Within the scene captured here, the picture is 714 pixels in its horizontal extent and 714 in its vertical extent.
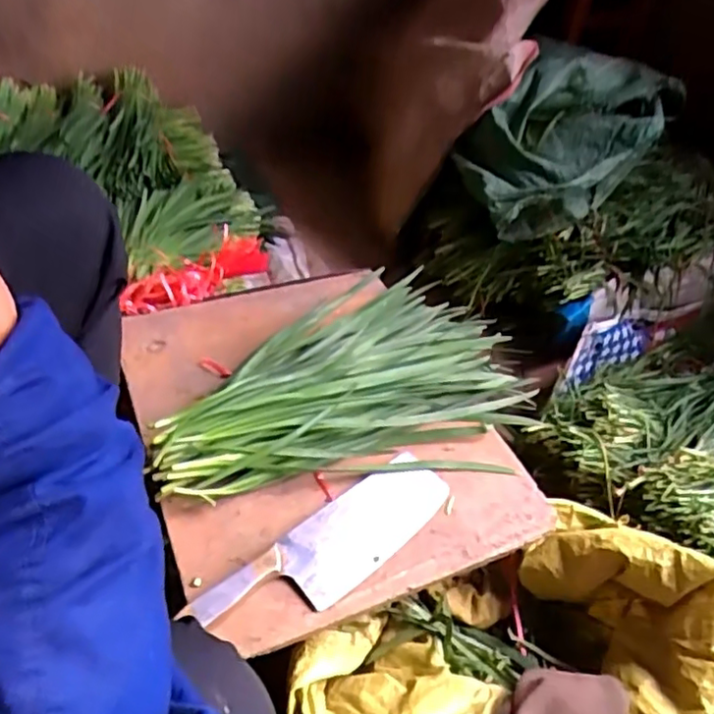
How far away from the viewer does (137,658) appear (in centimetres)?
24.7

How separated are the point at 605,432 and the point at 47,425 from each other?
0.814 m

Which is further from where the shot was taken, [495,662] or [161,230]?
[161,230]

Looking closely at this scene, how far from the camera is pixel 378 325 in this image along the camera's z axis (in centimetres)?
75.9

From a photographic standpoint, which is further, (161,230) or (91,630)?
(161,230)

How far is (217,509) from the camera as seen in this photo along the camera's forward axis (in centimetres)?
59.5

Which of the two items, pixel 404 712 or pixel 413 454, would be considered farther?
pixel 413 454

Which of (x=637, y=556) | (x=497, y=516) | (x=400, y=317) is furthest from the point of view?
(x=400, y=317)

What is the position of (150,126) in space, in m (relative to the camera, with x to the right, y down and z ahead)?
(-0.390, -0.437, 1.218)

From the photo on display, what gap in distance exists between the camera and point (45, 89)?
53.20 inches

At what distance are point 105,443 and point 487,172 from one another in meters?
0.962

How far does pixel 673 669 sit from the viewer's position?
1.744 ft

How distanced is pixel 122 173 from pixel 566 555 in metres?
0.940

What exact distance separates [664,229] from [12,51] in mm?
1335

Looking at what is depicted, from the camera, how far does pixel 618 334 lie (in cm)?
107.1

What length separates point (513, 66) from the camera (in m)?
1.112

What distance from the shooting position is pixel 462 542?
585 mm

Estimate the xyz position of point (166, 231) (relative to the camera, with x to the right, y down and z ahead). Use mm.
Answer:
(-299, -198, 1010)

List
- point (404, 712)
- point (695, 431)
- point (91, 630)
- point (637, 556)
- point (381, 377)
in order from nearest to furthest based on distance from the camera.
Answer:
point (91, 630) → point (404, 712) → point (637, 556) → point (381, 377) → point (695, 431)

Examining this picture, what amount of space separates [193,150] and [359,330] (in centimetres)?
80.5

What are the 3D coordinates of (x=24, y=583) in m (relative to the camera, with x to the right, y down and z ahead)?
(-0.116, 0.079, 0.225)

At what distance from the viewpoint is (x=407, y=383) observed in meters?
0.693

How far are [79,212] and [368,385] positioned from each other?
1.046 feet
